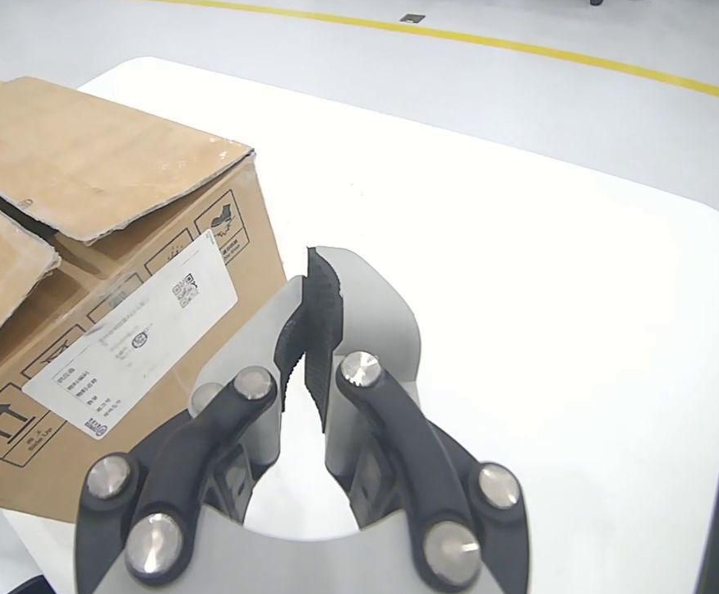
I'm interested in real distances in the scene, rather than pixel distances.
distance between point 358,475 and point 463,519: 3.1 centimetres
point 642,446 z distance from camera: 29.1 centimetres
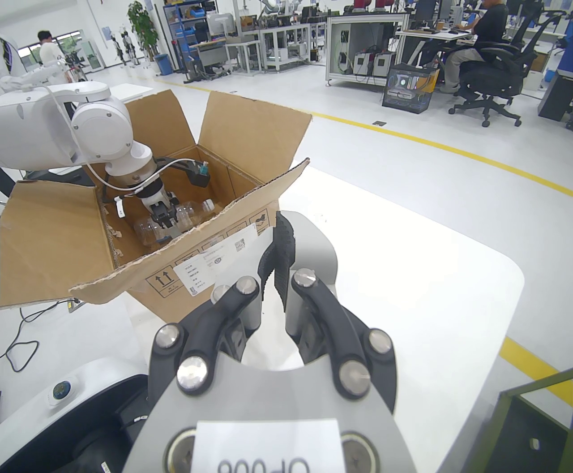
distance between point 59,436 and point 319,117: 290.7 centimetres
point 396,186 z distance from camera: 147.4 centimetres
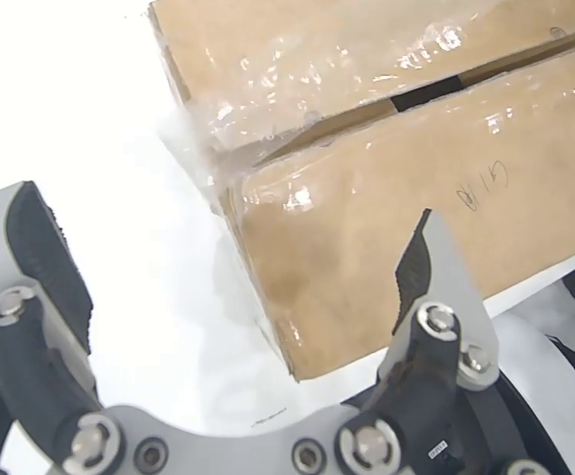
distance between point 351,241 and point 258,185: 6.1 centimetres
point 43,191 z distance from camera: 33.2 centimetres
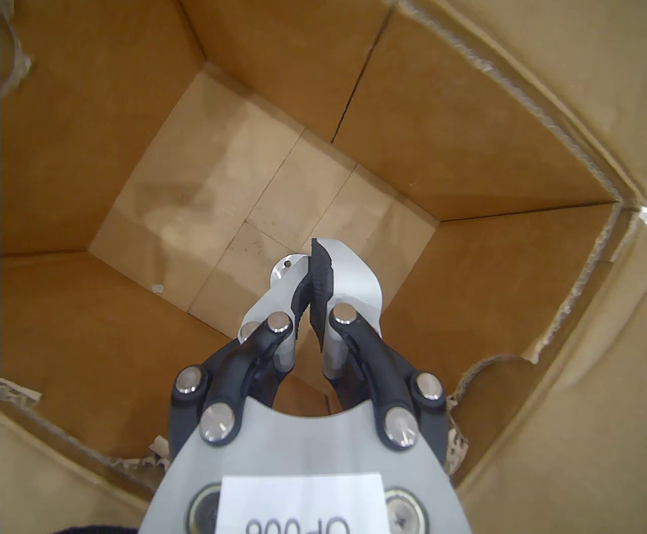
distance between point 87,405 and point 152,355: 5.5 centimetres
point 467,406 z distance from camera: 12.1 centimetres
